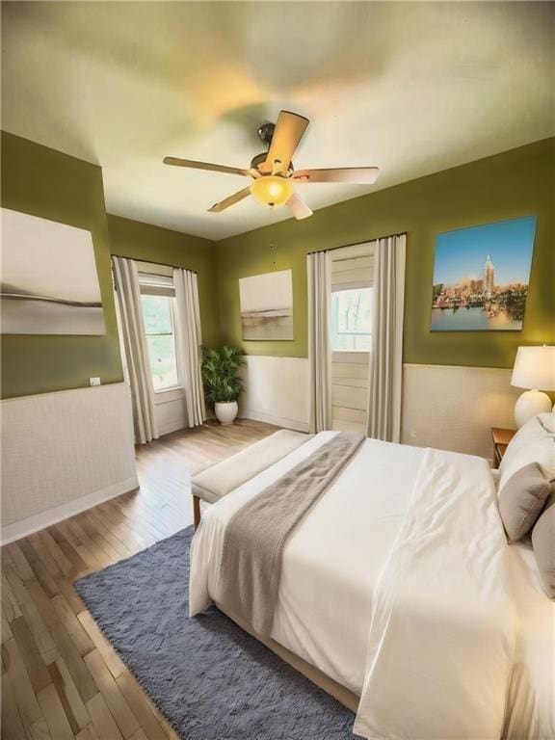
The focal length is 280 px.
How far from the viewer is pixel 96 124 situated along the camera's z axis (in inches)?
73.1

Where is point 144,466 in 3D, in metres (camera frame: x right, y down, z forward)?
(-1.47, 1.07, 3.08)

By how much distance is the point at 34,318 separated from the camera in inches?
81.0

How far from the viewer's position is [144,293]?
371 cm

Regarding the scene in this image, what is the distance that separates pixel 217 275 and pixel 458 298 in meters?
3.44

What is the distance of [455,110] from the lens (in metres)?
1.82

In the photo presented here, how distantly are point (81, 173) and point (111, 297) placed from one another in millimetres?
961

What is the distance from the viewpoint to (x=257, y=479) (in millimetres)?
1698

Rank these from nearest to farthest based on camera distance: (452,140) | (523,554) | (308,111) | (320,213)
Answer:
(523,554)
(308,111)
(452,140)
(320,213)

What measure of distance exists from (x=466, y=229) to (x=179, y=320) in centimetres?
351

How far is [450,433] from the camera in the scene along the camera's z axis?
2793 millimetres

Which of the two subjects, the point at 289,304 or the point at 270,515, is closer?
the point at 270,515

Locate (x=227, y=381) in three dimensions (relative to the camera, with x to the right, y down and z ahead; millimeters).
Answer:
(-773, 173, 4363)

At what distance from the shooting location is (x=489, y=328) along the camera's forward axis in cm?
251

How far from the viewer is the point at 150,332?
3906 mm

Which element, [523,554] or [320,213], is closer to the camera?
[523,554]

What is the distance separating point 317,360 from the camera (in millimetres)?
3588

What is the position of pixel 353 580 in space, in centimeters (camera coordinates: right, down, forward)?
(27, 75, 100)

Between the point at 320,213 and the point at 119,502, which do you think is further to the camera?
the point at 320,213

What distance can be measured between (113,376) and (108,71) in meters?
2.05

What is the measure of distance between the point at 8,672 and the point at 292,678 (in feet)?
4.06

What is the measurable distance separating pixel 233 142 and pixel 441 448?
331cm

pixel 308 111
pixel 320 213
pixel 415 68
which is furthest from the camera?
pixel 320 213
